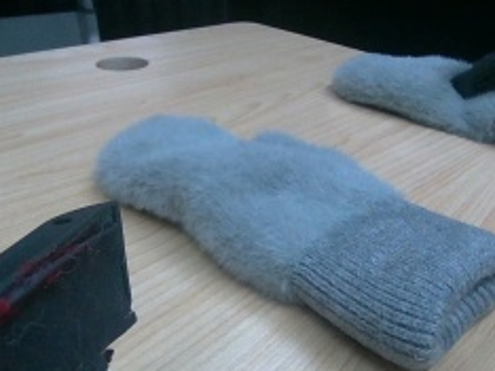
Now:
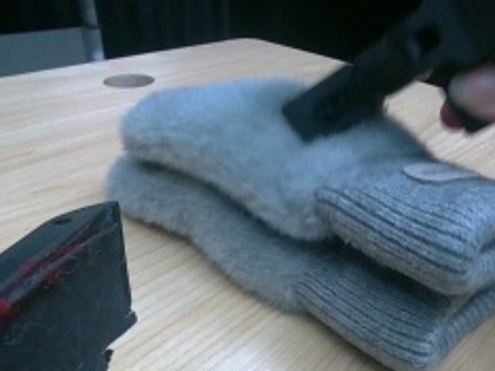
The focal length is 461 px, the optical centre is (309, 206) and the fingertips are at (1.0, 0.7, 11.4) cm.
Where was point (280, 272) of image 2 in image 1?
[274, 262]
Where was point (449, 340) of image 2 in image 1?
[453, 331]
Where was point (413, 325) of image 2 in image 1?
[414, 316]
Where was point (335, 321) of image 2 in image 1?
[332, 312]
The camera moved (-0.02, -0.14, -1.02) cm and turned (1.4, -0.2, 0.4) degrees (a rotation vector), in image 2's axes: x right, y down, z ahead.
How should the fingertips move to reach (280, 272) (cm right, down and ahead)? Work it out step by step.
In image 1: (274, 262)
Lens distortion: small
Without the rotation = (274, 262) rotated by (-1.4, 0.2, -0.4) degrees = (276, 274)
Disparity in x = 276 - 280 = -4 px, too small to triangulate
Depth by eye ≈ 19.8 cm
Right of the camera = (x - centre x) * depth / focal length = (280 - 309) * 19.8 / 461 = -1.2 cm
Down from the camera = (y - centre y) * depth / focal length = (272 - 206) * 19.8 / 461 = 2.8 cm
Offset = (right, down, depth) - fingertips = (-1.2, 2.8, 19.8) - (1.0, 0.7, 11.4) = (-2.2, 2.1, 8.4) cm
Between the fingers? no
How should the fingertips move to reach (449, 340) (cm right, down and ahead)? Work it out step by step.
In image 1: (453, 331)
Lens distortion: small
Without the rotation = (453, 331) rotated by (-1.4, 0.2, -0.4) degrees = (457, 342)
Disparity in x = 457 - 449 = 8 px, too small to triangulate
Depth by eye ≈ 17.7 cm
Right of the camera = (x - centre x) * depth / focal length = (449 - 309) * 17.7 / 461 = 5.4 cm
Down from the camera = (y - centre y) * depth / focal length = (340 - 206) * 17.7 / 461 = 5.1 cm
Offset = (right, down, depth) - fingertips = (5.4, 5.1, 17.7) - (1.0, 0.7, 11.4) = (4.4, 4.4, 6.3) cm
Between the fingers? no
